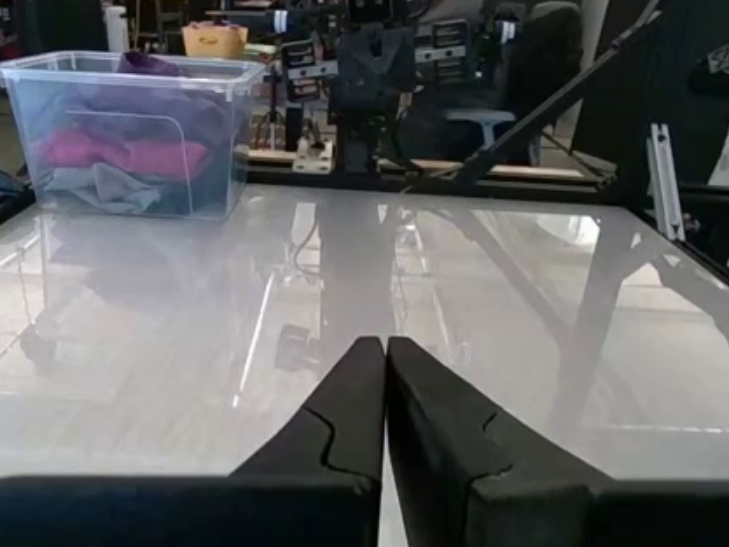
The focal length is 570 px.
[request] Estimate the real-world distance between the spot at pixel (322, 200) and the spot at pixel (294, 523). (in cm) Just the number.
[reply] 67.3
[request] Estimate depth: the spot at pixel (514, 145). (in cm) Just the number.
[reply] 73.1
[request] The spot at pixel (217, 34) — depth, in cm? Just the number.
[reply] 186.7
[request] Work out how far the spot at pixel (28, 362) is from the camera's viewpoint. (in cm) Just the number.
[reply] 36.0
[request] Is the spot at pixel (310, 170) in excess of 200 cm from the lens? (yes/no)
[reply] No
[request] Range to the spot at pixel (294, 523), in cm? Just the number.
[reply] 3.5
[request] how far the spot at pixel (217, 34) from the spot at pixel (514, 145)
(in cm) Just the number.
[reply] 147.5
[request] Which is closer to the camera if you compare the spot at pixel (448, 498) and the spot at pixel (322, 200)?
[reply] spot at pixel (448, 498)
